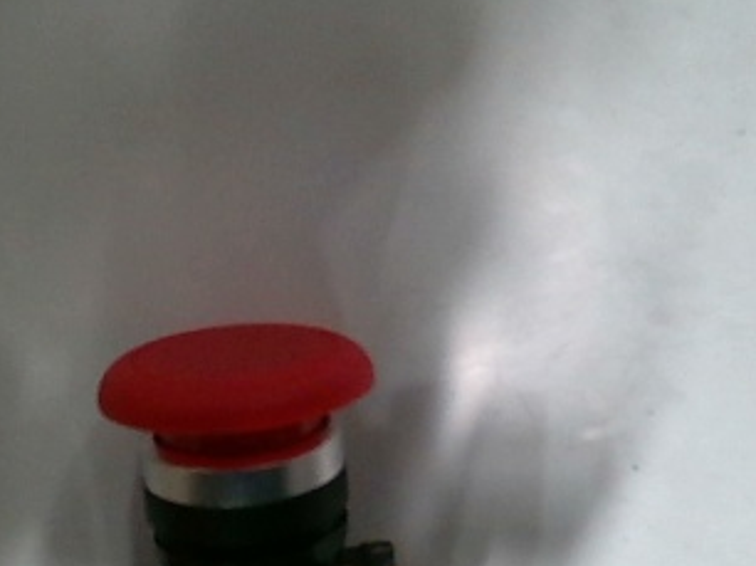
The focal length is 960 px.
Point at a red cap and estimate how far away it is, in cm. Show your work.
Position in the image: (228, 399)
Endpoints: (100, 396), (359, 396)
Span in the image = 359 - 100 = 259 px
Real span: about 3.7 cm
Depth = focal length * real span / span in the image = 960 * 3.7 / 259 = 13.7 cm
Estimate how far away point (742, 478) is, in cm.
16.6
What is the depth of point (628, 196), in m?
0.158
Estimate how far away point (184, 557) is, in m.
0.138
